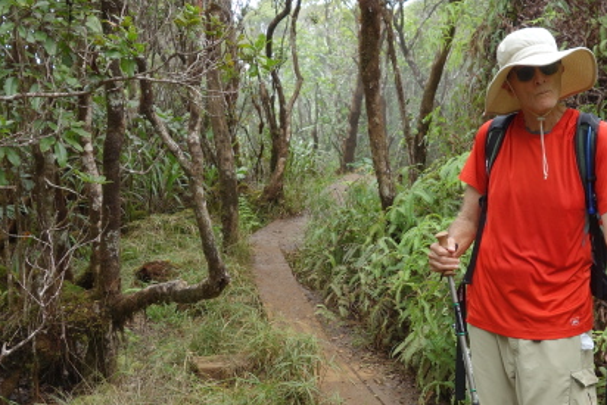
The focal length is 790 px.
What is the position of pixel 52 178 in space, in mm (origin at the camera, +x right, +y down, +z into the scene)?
(-1889, -164, 6382)

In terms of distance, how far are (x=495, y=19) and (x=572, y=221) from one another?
5725 millimetres

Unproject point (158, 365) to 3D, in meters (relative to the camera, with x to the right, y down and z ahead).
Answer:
(-1.16, 1.33, 6.53)

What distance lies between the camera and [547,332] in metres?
3.15

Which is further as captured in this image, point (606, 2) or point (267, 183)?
point (267, 183)

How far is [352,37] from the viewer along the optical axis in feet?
85.2

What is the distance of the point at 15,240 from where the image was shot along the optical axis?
759 centimetres

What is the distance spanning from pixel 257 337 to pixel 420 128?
404 cm

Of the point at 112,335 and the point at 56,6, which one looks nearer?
the point at 56,6

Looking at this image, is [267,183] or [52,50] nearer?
[52,50]

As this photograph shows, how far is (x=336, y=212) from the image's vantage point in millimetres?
9967

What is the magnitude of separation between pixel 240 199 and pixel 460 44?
4.11 metres

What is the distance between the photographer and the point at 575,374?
3131mm

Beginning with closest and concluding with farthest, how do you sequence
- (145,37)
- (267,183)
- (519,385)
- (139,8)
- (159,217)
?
(519,385), (139,8), (145,37), (159,217), (267,183)

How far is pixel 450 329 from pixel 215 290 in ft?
5.87

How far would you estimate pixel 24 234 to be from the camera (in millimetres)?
6502

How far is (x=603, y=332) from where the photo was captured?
14.5ft

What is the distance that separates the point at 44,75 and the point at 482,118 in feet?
14.4

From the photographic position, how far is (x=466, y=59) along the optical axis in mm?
9180

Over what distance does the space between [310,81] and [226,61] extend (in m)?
24.0

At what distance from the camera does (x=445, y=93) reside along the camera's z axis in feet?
58.5

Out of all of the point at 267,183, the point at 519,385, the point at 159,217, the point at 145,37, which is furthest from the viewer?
the point at 267,183

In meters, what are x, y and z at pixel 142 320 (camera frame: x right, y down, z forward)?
(-1.55, 1.17, 7.92)
